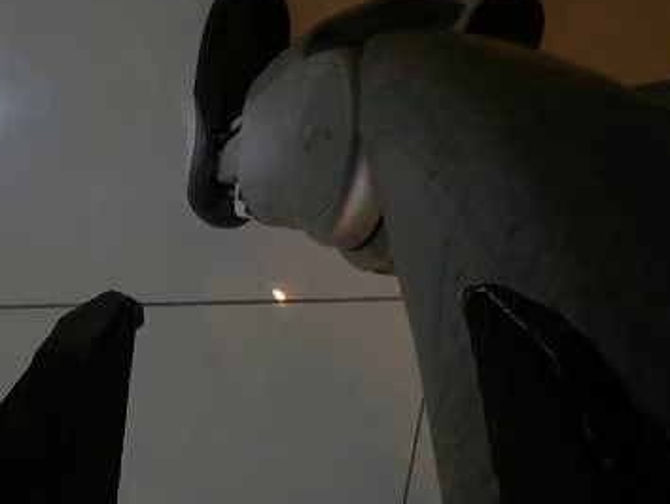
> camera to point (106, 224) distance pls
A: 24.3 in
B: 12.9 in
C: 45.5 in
A
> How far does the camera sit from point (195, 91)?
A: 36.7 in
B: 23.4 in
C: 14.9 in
B
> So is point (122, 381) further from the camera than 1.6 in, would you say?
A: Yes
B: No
A
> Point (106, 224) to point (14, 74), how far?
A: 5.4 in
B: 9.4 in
A
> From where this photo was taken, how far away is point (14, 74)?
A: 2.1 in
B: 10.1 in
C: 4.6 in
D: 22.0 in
D
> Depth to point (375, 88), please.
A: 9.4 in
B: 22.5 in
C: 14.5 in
A
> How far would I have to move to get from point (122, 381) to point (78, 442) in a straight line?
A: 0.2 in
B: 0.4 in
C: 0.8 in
C
